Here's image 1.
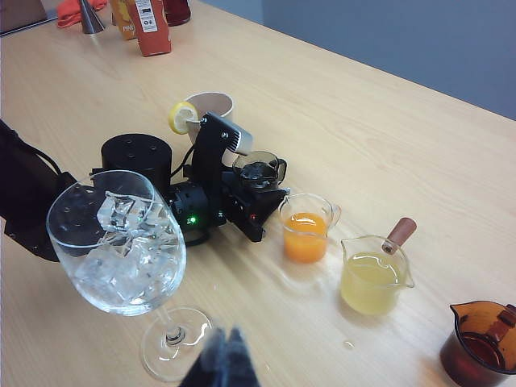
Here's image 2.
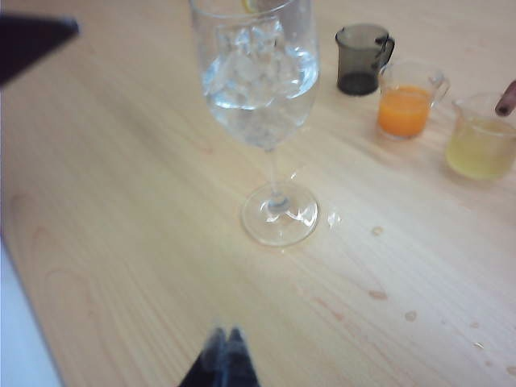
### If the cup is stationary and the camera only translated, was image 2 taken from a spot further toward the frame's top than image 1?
no

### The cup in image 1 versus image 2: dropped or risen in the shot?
dropped

